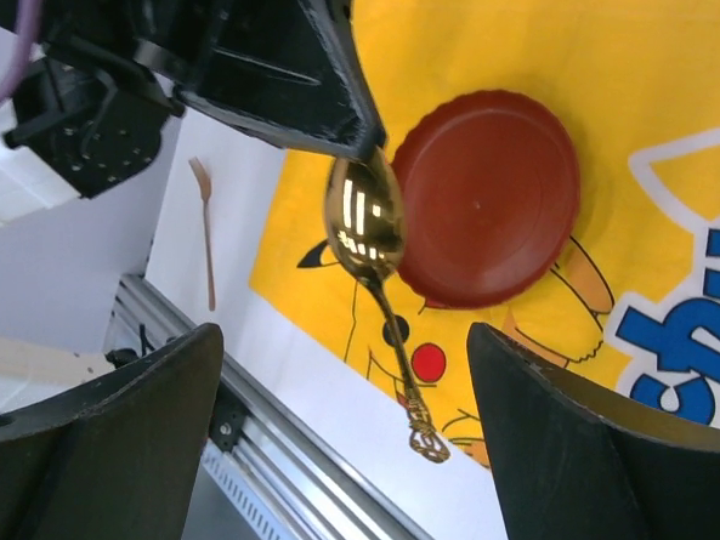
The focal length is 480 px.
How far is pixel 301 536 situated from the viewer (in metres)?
0.50

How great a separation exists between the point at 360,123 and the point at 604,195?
0.24m

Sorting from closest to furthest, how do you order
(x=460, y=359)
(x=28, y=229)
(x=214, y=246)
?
1. (x=460, y=359)
2. (x=214, y=246)
3. (x=28, y=229)

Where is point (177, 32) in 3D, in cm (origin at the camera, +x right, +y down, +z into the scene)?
(-7.5, -9.8, 19.3)

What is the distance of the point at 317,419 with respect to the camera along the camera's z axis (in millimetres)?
503

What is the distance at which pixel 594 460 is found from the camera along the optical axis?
7.3 centimetres

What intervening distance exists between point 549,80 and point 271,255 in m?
0.34

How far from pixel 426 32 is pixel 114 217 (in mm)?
599

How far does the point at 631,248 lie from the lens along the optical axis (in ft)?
1.04

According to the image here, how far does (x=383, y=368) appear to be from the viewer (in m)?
0.45

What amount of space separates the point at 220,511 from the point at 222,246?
1.109ft

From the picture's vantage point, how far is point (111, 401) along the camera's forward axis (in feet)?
0.28

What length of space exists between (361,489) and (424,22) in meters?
0.45

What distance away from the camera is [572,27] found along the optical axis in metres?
0.35

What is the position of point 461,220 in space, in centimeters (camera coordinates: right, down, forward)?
(8.5, -4.2, 39.9)

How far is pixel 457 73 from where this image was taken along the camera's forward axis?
16.14 inches

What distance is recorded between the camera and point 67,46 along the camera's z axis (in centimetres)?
23.1

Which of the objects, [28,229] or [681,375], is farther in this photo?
[28,229]

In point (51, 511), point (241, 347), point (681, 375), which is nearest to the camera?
point (51, 511)

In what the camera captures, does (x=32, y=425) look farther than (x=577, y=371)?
No

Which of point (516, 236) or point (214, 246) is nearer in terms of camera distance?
point (516, 236)

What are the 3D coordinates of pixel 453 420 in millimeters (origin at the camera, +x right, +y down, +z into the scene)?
(78, 125, 397)

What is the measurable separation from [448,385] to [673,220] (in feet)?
0.67
